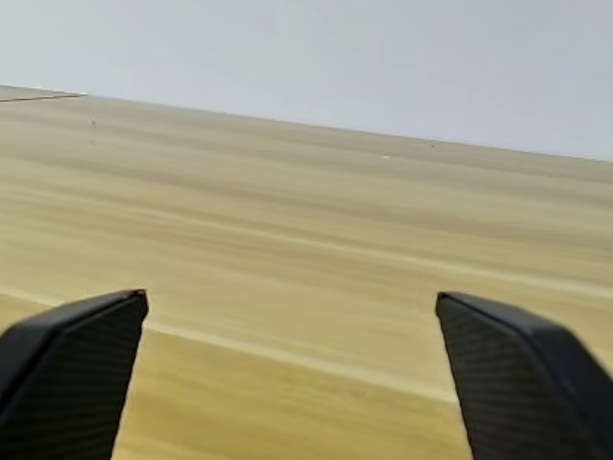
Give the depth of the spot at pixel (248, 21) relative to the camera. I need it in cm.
about 53.2 cm
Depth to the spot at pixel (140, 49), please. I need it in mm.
about 578 mm
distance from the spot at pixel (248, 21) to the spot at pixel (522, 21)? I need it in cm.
about 29.6 cm
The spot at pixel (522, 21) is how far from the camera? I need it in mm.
about 479 mm
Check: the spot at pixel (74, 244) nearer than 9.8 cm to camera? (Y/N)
N
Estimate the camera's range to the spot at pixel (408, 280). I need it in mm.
about 238 mm
